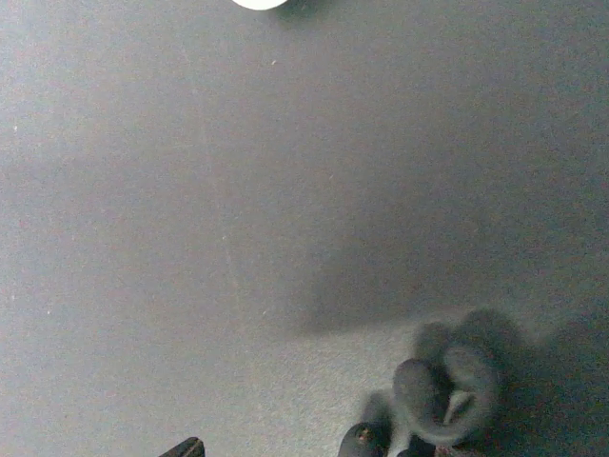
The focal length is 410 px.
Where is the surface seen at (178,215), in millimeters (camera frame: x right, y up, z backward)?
(-54, 6, -177)

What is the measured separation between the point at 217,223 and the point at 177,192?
0.094 ft

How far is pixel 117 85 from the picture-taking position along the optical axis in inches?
8.21

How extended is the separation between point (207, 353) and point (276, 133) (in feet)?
0.294

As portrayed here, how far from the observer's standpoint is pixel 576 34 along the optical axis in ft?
0.307

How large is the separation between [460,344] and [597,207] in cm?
4.6

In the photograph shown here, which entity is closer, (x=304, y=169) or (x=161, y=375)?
(x=304, y=169)

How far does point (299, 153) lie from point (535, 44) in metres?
0.073

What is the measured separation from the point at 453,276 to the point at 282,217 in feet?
0.200

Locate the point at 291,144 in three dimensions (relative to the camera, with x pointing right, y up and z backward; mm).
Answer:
(-4, 29, -142)

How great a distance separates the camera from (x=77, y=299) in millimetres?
227

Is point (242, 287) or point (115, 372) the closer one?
point (242, 287)

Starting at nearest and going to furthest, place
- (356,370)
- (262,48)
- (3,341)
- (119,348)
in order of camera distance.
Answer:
(356,370) < (262,48) < (119,348) < (3,341)

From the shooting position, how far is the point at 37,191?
0.261 m

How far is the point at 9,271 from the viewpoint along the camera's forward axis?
28.5cm

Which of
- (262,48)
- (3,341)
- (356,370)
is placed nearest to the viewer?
(356,370)

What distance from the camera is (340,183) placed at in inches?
5.11

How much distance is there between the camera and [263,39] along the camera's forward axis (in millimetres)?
151

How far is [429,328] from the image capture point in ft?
0.367

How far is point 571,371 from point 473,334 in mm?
22

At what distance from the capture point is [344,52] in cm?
13.0

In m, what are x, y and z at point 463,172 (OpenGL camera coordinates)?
(0.042, 0.015, -0.108)

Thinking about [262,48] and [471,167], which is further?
[262,48]
